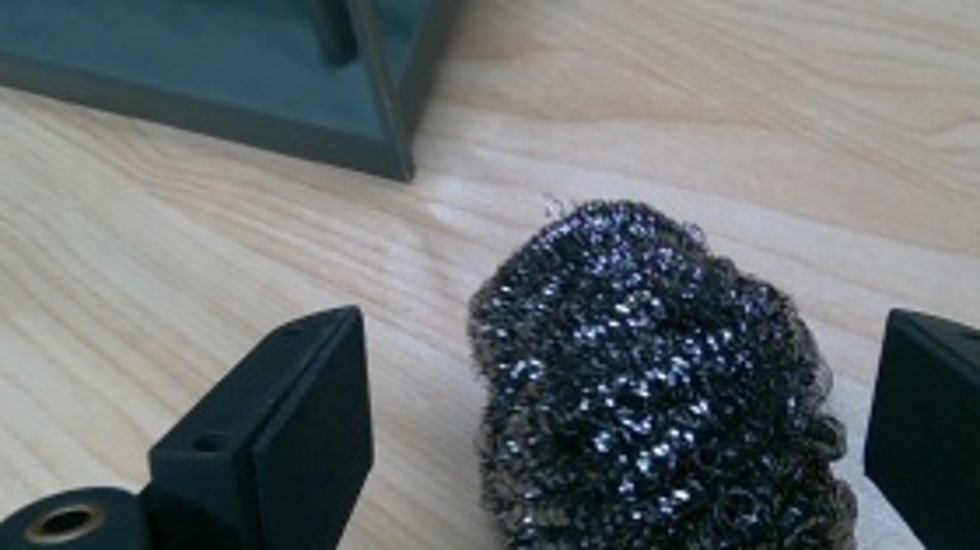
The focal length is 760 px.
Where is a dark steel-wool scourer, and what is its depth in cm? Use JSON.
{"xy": [663, 432], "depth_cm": 9.5}
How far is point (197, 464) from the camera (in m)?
0.07
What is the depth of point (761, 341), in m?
0.10
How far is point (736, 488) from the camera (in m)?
0.10
